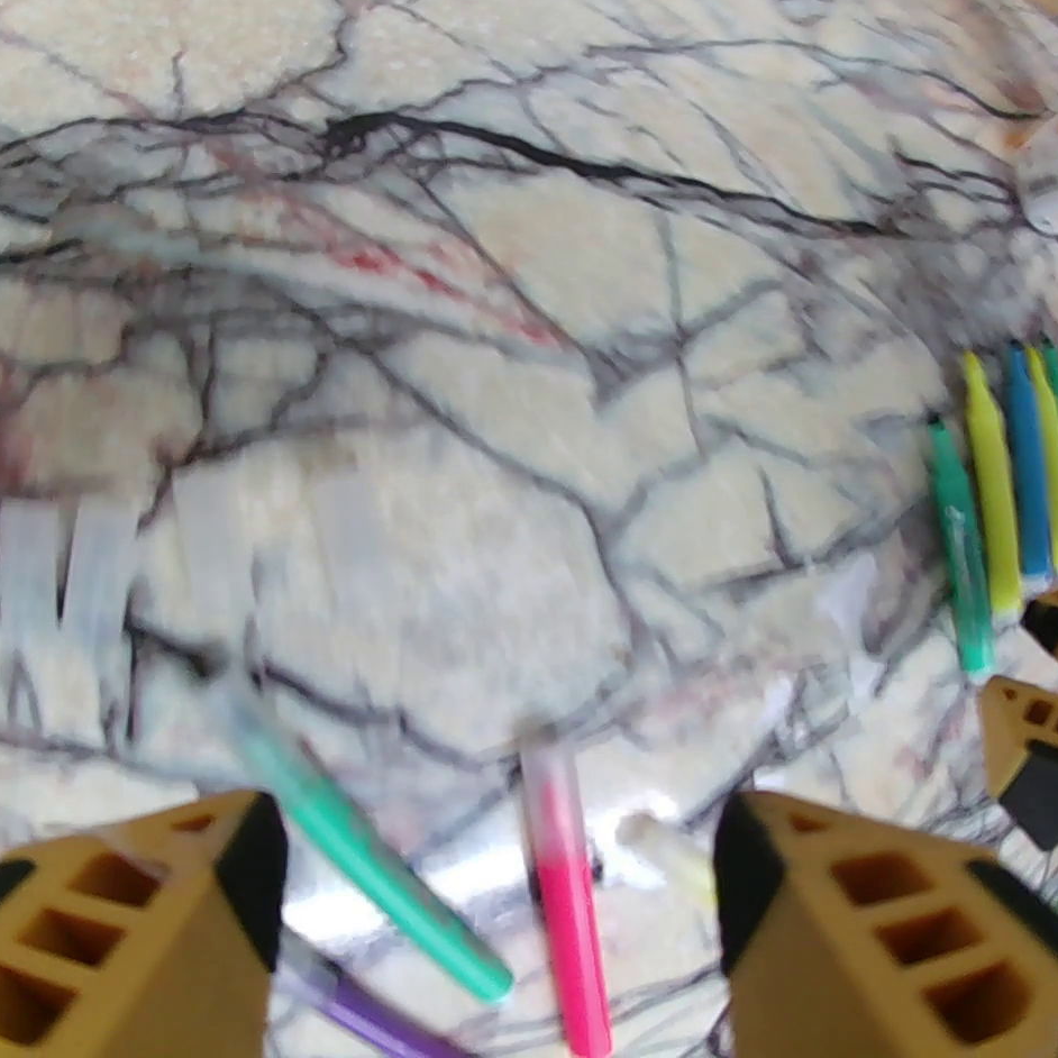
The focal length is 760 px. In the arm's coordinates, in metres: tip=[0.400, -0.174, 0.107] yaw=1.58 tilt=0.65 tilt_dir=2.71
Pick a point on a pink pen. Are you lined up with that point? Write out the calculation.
Pink pen: pixel (571, 919)
Spot straight below the gripper: (343, 677)
Gap right in the image ≈ 0.061 m
Gap up in the image ≈ -0.079 m
Image right, in the arm's axes = (cos(yaw), sin(yaw)) = (cos(1.58), sin(1.58)) = (-0.009, 1.000)
Image up, in the arm's axes = (-sin(yaw), cos(yaw)) = (-1.000, -0.009)
Move = gap right * image right + gap up * image up = 0.061 * (-0.009, 1.000) + (-0.079) * (-1.000, -0.009) = (0.078, 0.062) m
Target = tip + move = (0.400, -0.174) + (0.078, 0.062) = (0.478, -0.112) m
Distance to move = sqrt(0.078^2 + 0.062^2) = 0.100 m
Lined up (within 0.02 m)? 0.100 >= 0.02, so no
